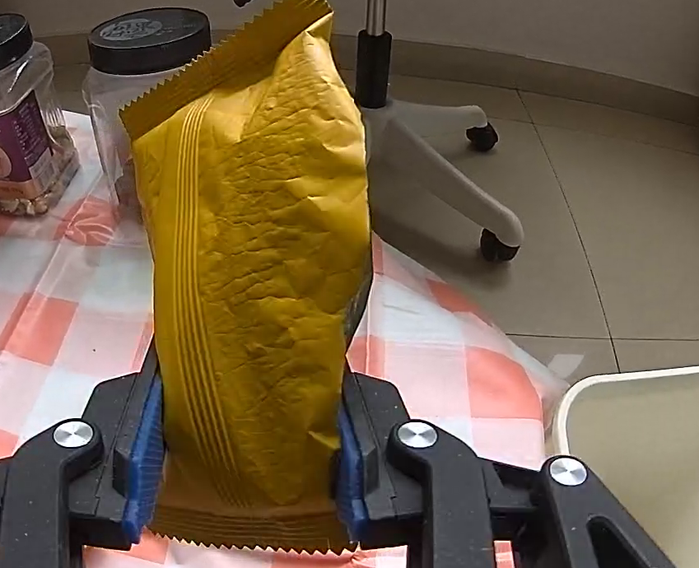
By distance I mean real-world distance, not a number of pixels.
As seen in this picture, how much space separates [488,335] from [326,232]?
308mm

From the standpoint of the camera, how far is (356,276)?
9.2 cm

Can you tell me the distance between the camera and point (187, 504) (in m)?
0.10

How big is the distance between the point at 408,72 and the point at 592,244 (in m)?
0.65

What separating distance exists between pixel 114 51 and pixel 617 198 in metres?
0.95

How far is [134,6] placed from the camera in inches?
41.57

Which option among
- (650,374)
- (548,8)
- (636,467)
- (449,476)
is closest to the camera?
(449,476)

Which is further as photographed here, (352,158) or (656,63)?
(656,63)

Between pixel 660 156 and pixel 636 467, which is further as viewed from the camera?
pixel 660 156

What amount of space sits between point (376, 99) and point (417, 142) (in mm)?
91

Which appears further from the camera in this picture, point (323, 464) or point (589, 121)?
point (589, 121)

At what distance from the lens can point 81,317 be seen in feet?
1.07

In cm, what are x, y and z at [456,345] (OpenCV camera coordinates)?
(7.5, 4.3, 34.7)

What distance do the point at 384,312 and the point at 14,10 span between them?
4.475ft

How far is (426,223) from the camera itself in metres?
0.82

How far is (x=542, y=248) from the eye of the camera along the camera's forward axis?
811 mm

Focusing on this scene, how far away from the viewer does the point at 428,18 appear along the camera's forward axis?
3.603 ft

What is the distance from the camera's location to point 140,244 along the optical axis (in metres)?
0.38

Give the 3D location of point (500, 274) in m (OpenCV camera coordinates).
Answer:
(0.234, -0.010, 0.763)

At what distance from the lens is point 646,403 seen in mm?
345

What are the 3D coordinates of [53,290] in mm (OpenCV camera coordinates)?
(-220, 10, 336)

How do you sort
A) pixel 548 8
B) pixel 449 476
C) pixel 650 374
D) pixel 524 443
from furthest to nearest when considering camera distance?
pixel 548 8
pixel 650 374
pixel 524 443
pixel 449 476

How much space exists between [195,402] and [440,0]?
1211 millimetres
